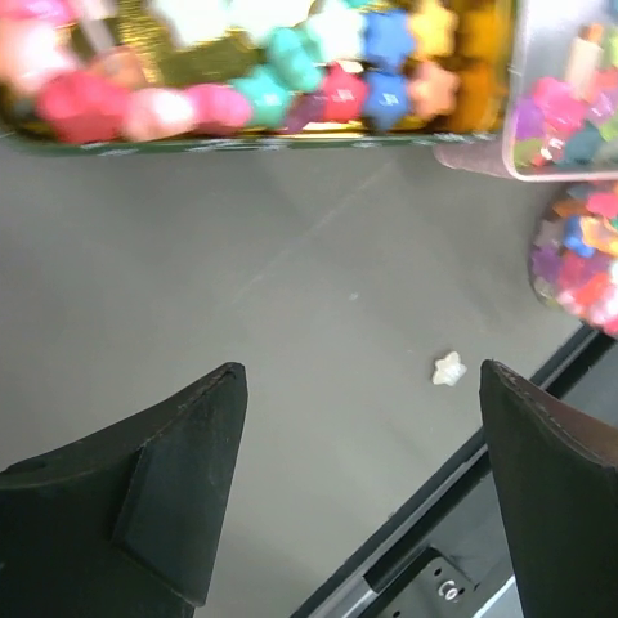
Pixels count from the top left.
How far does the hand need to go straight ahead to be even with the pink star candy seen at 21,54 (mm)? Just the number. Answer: 57
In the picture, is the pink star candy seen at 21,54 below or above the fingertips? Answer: above
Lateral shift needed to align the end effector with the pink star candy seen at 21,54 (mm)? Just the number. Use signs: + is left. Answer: 93
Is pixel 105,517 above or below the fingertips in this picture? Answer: below
